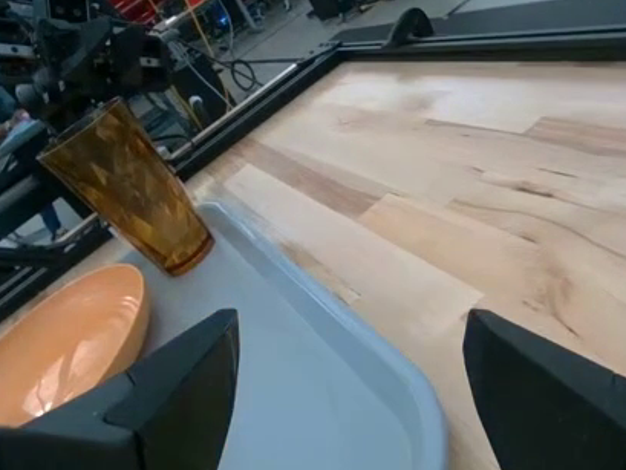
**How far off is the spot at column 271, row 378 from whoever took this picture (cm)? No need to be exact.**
Estimated at 31 cm.

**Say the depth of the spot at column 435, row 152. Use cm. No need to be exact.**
That's 42 cm.

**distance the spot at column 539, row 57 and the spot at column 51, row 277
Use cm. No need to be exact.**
My estimate is 65 cm.

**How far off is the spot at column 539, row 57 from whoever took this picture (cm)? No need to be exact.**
Somewhere near 45 cm.

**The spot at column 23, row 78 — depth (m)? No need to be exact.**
I'd say 0.46 m.

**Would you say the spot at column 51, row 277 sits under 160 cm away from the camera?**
Yes.

